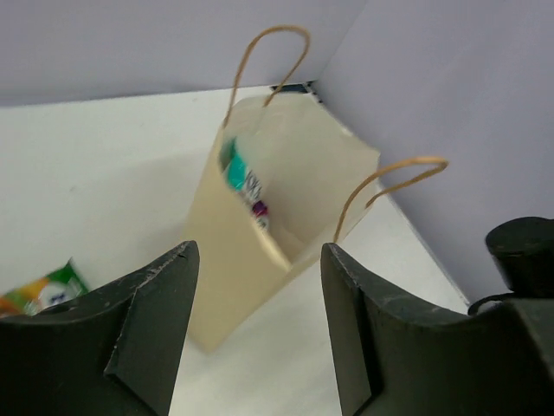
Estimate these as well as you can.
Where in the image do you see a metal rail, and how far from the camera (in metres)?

This image doesn't seem to have a metal rail in it.

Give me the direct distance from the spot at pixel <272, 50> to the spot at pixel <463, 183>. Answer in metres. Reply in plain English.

~0.485 m

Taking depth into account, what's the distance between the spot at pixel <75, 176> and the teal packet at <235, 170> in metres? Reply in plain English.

Somewhere around 0.284 m.

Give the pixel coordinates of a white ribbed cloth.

I can't tell, because I don't see any white ribbed cloth.

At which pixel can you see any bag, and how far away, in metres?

<252, 235>, 0.266 m

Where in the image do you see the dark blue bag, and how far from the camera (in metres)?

This image doesn't seem to have a dark blue bag in it.

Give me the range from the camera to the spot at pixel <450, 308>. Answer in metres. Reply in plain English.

I'd say 0.671 m.

